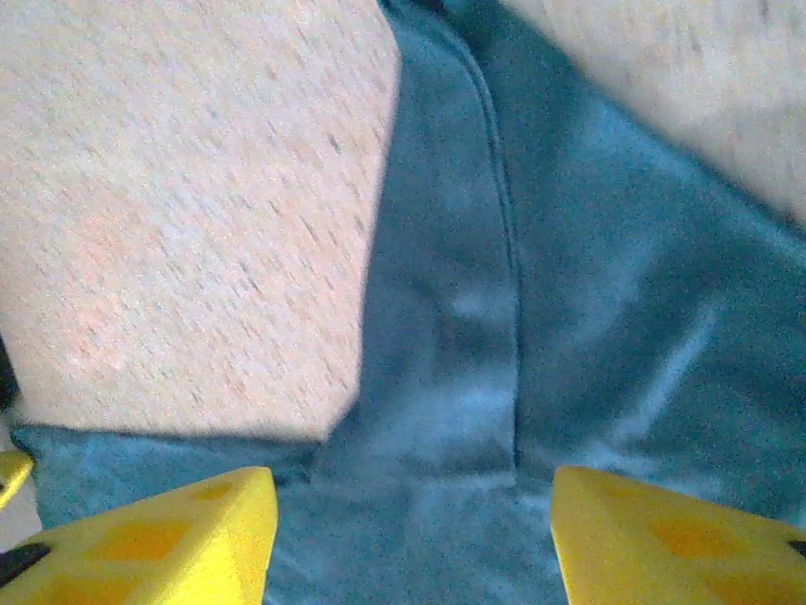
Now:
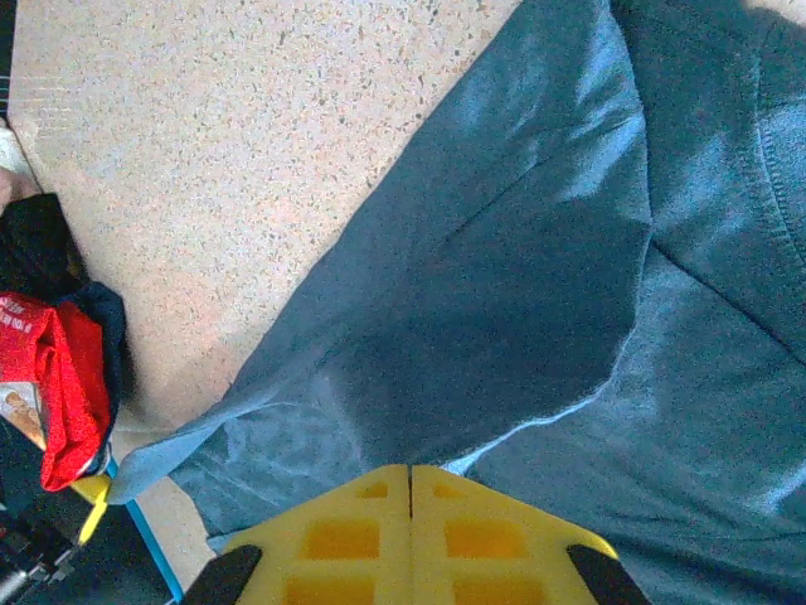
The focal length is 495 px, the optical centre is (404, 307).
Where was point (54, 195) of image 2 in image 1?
out of view
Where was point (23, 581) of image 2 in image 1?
out of view
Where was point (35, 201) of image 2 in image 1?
out of view
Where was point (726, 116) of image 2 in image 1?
out of view
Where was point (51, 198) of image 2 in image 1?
out of view
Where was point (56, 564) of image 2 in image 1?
out of view
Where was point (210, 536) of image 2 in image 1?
out of view
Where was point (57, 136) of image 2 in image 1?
out of view
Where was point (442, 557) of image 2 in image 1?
on the gripper
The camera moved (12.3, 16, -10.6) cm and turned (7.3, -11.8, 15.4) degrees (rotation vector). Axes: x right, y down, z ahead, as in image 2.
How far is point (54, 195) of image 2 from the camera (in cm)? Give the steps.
Match in image 1: out of view, so can't triangulate
Estimated depth ≈ 55.6 cm
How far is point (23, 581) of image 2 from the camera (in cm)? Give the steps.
Match in image 1: out of view, so can't triangulate
Estimated depth ≈ 45.0 cm
